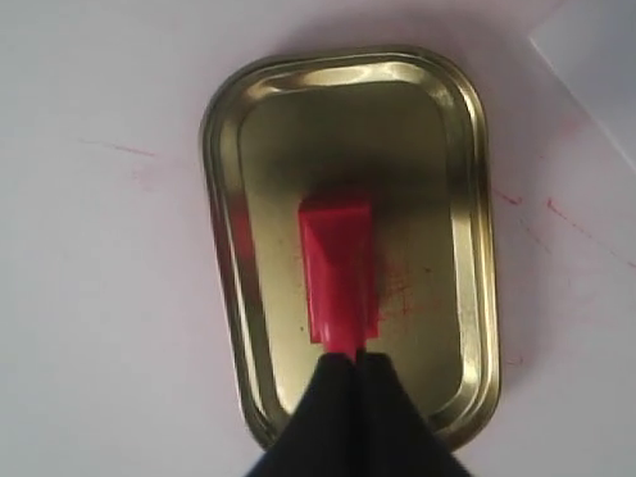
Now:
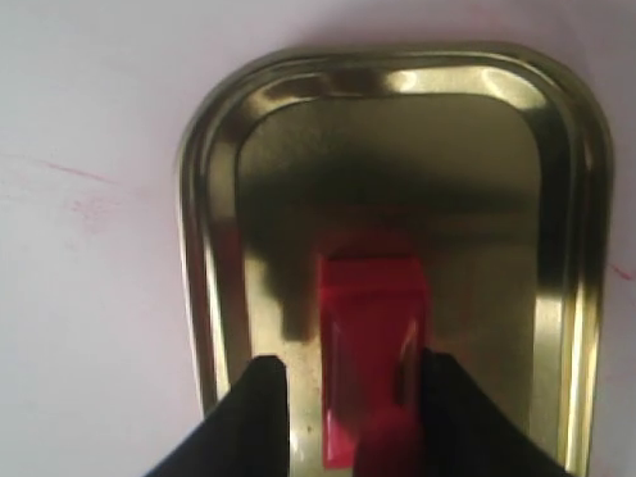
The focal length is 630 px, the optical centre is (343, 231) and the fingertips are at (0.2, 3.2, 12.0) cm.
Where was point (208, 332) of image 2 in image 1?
[228, 256]
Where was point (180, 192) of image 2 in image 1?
[202, 157]
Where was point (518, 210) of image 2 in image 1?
[430, 159]
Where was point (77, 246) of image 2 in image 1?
[135, 203]
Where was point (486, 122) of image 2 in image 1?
[403, 100]
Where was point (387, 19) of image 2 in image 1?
[331, 36]
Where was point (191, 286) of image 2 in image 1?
[214, 224]
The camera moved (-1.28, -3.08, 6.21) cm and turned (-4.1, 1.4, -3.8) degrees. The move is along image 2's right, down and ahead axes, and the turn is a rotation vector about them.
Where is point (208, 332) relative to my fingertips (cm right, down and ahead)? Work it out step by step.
In image 1: (228, 256)
Lens distortion: small
Without the rotation = (228, 256) rotated by (4.1, -1.4, 3.8) degrees = (212, 203)
Parallax in y = 203 − 332 = -129 px
Pixels from centre = 203 − 231 = -28 px
Depth = (focal length × move down − pixels from centre × move ahead) / parallax = (630 × (-3.08) − (-28) × 6.21) / (-129) = (-1940.4 − (-173.88)) / (-129) = -1766.52 / (-129) = 13.7 cm
Right of the camera = (x − centre x) × depth / focal length = (208 − 343) × 13.7 / 630 = -2.9 cm
Down from the camera = (y − centre y) × depth / focal length = (332 − 231) × 13.7 / 630 = 2.2 cm
From the fingertips = (right, down, depth) − fingertips = (-2.9, 2.2, 13.7) − (0.2, 3.2, 12.0) = (-3.1, -1.0, 1.7) cm
Is that point where the fingertips would close? no
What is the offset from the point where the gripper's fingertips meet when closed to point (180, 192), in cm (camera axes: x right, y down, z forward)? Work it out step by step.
In image 1: (202, 157)
Lens distortion: small
Without the rotation = (202, 157) rotated by (4.1, -1.4, 3.8) degrees = (191, 100)
Parallax in y = 100 − 192 = -92 px
Pixels from centre = 100 − 231 = -131 px
Depth = (focal length × move down − pixels from centre × move ahead) / parallax = (630 × (-3.08) − (-131) × 6.21) / (-92) = (-1940.4 − (-813.51)) / (-92) = -1126.89 / (-92) = 12.2 cm
Right of the camera = (x − centre x) × depth / focal length = (180 − 343) × 12.2 / 630 = -3.2 cm
Down from the camera = (y − centre y) × depth / focal length = (192 − 231) × 12.2 / 630 = -0.8 cm
From the fingertips = (right, down, depth) − fingertips = (-3.2, -0.8, 12.2) − (0.2, 3.2, 12.0) = (-3.4, -4.0, 0.2) cm
Is that point where the fingertips would close? no
